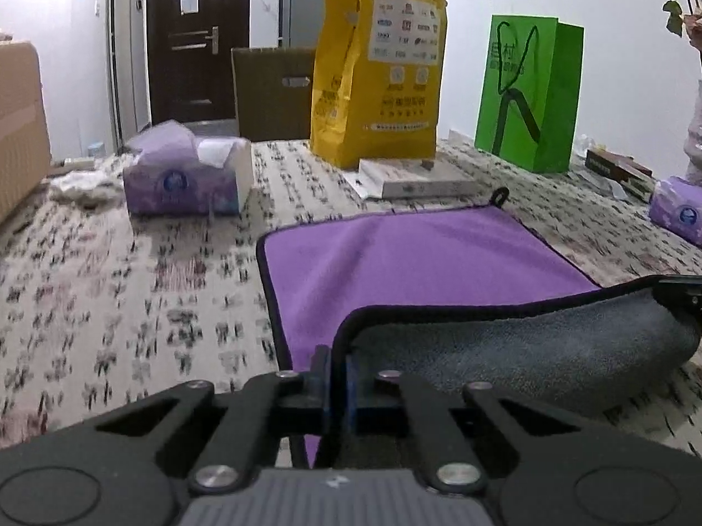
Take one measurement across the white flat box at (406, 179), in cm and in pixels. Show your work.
Real span ≈ 16.9 cm
Endpoints: (345, 179), (474, 179)
Span in pixels = 474 − 345 = 129 px
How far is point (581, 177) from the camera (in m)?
0.632
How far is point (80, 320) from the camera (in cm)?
26.7
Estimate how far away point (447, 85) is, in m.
1.711
